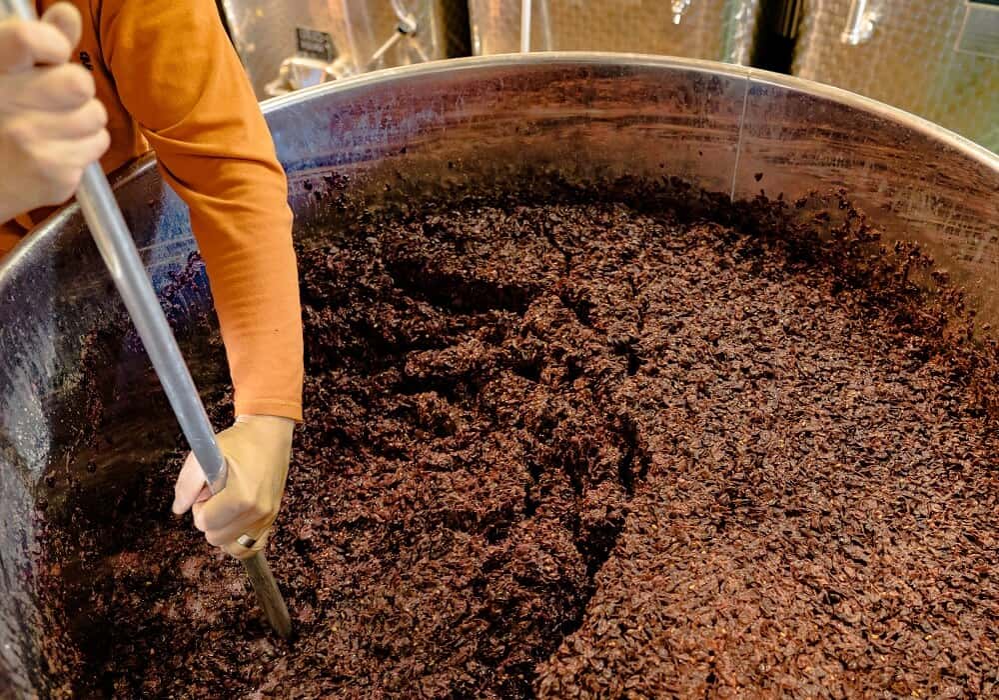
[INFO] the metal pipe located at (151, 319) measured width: 2.8cm
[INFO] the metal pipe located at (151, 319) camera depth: 96.4cm
